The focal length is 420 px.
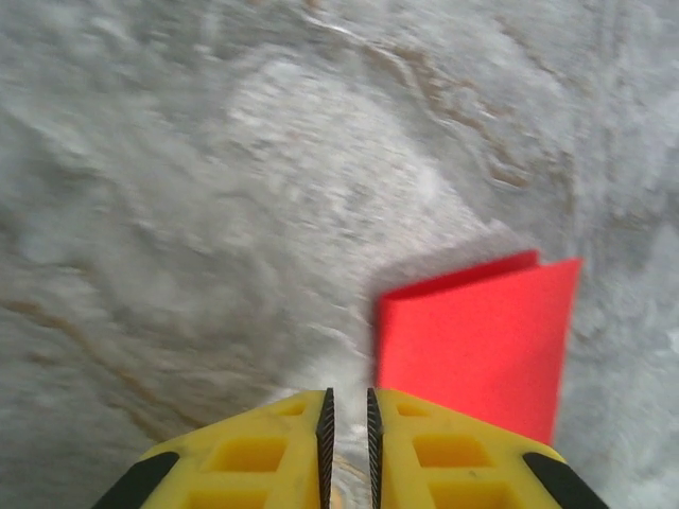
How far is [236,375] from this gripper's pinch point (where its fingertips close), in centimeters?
2.7

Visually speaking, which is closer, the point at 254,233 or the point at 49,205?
the point at 49,205

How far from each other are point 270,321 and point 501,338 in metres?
0.083

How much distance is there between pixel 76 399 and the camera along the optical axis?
0.075 m

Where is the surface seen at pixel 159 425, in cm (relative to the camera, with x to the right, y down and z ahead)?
(-3.8, 3.5, 8.4)

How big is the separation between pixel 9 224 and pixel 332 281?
0.067 m

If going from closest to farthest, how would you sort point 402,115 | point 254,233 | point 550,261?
point 254,233 → point 402,115 → point 550,261

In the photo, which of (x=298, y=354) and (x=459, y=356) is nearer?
(x=298, y=354)

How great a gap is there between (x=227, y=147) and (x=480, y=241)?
0.096m

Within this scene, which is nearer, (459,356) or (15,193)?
(15,193)

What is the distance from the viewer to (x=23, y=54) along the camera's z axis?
6.7cm

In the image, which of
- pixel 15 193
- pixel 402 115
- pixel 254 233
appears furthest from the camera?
pixel 402 115

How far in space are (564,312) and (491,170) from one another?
75 millimetres

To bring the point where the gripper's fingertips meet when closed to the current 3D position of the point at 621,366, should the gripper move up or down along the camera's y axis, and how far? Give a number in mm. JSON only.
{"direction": "down", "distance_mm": 32}

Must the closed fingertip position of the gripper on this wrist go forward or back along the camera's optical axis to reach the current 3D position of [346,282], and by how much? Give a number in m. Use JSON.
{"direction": "forward", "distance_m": 0.019}

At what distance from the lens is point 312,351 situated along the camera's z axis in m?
0.107

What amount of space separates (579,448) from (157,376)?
224 millimetres

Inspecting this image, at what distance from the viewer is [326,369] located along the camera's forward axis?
11.0cm

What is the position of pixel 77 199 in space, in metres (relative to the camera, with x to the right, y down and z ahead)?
(-0.047, -0.010, 0.073)

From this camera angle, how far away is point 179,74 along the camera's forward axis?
0.082m

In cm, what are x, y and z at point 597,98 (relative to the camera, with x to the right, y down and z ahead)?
(12.3, -7.7, 20.1)

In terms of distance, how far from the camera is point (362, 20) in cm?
10.9

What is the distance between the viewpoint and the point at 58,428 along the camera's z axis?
73mm

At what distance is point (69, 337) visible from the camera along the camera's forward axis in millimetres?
73

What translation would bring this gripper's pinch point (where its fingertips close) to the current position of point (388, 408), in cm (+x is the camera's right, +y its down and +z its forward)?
(0.7, -0.6, -1.5)

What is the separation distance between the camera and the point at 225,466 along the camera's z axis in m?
0.064

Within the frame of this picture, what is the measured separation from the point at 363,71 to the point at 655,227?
0.833 feet
